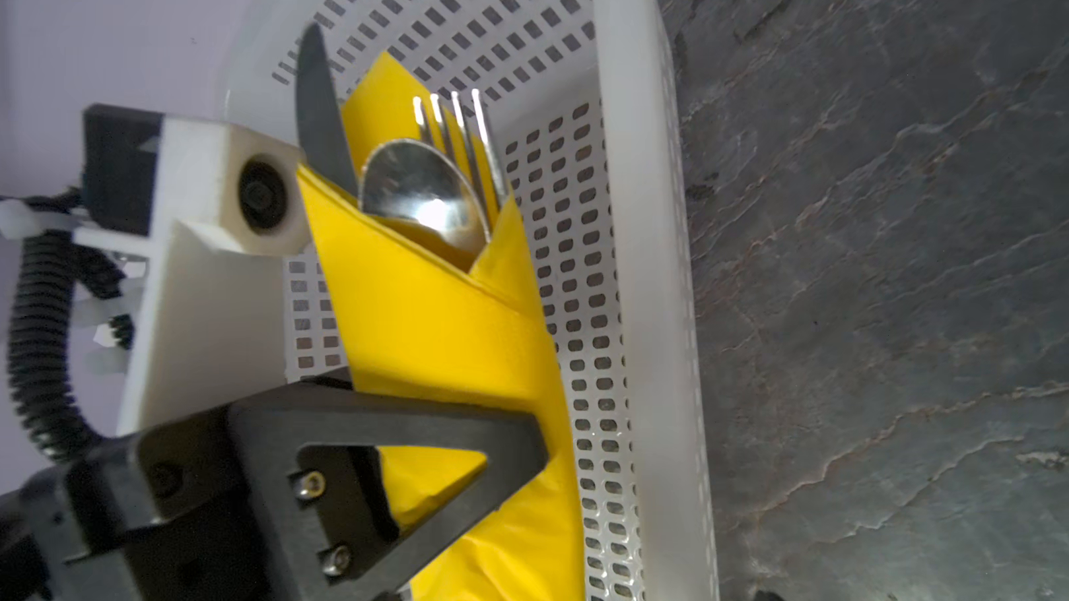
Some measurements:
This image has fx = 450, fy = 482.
Moving the utensils at column 434, row 182 over to the white perforated basket at column 654, row 292 requires a horizontal shift in the frame to the right.
Toward the white perforated basket at column 654, row 292, the rolled yellow paper napkin at column 482, row 327 needs a camera-frame move of 0.040 m to the right, 0.005 m up and 0.021 m back.
In image terms, the vertical direction the utensils at column 434, row 182 must move to reach the rolled yellow paper napkin at column 482, row 327 is down.
